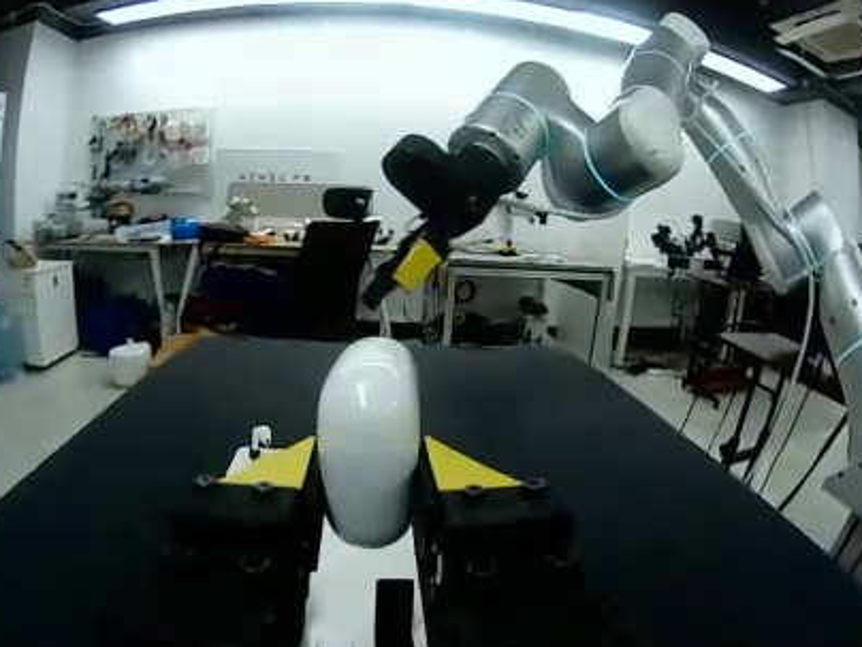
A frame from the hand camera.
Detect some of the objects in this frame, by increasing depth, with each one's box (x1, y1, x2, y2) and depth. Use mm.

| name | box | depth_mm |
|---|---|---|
| white bucket | [109, 342, 151, 386] | 2179 |
| black office chair | [267, 220, 378, 342] | 2349 |
| blue plastic bin | [171, 218, 201, 241] | 2787 |
| tool pegboard | [90, 107, 216, 194] | 3114 |

